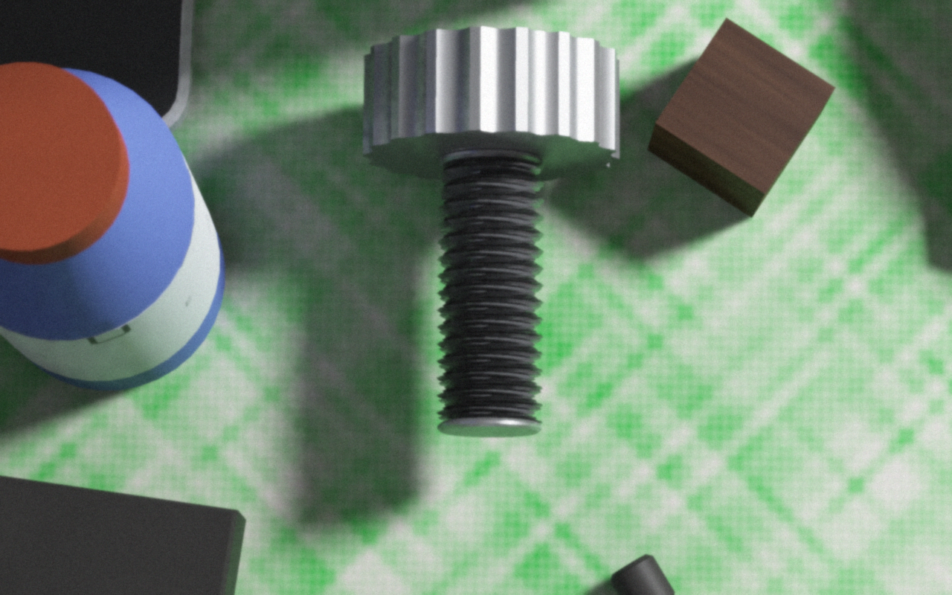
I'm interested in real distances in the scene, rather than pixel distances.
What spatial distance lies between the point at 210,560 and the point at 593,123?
0.348 feet

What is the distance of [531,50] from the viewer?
20.58 inches

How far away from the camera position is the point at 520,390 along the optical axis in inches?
20.92

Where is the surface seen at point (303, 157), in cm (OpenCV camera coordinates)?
(-3.4, -2.7, 56.7)

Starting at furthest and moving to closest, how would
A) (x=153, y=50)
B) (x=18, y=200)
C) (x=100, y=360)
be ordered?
(x=153, y=50) → (x=100, y=360) → (x=18, y=200)

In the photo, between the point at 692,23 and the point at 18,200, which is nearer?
the point at 18,200

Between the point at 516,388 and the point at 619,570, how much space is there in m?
0.043

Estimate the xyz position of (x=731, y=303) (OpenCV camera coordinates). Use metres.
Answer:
(0.050, 0.001, 0.562)

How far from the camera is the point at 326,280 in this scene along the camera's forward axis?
563mm

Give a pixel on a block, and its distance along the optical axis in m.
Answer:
[739,117], 0.543 m

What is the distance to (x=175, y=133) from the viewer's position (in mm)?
567

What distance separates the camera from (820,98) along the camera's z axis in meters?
0.544

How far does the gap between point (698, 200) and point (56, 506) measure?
137 millimetres

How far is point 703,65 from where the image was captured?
0.545 meters

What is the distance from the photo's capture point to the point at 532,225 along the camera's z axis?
539 millimetres

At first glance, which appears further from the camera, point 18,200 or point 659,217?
point 659,217

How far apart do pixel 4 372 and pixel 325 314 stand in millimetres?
63

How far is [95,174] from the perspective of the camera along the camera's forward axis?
1.481ft
